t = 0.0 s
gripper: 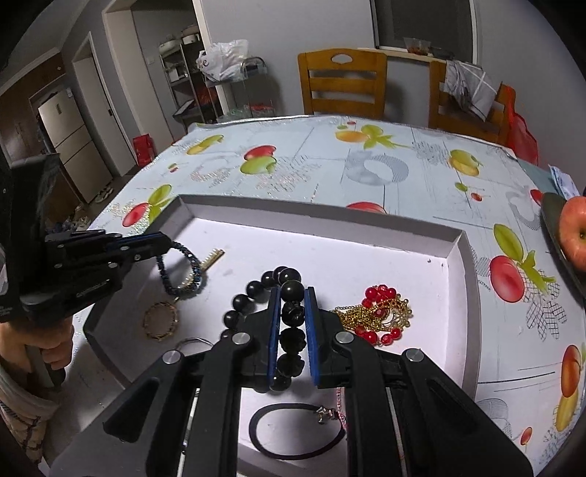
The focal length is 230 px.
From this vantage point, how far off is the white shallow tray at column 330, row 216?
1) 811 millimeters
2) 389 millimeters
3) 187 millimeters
3
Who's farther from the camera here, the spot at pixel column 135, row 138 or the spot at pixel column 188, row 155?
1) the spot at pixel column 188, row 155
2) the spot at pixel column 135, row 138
2
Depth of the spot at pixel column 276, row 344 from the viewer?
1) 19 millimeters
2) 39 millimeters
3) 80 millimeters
3
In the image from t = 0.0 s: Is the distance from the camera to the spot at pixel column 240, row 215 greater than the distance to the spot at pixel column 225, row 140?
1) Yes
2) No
2
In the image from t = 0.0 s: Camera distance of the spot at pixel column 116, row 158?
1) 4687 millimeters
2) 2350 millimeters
2
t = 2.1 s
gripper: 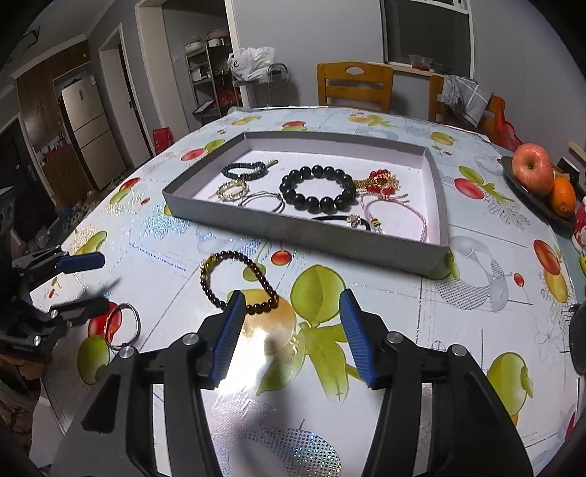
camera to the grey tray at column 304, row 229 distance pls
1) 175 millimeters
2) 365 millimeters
1
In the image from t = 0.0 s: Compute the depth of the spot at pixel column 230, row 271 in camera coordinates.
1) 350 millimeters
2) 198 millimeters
2
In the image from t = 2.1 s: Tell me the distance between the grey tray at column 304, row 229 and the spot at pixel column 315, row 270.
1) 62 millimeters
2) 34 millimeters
2
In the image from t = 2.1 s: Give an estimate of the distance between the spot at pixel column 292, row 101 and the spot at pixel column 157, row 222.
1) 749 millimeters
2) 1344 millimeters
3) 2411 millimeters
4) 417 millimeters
2
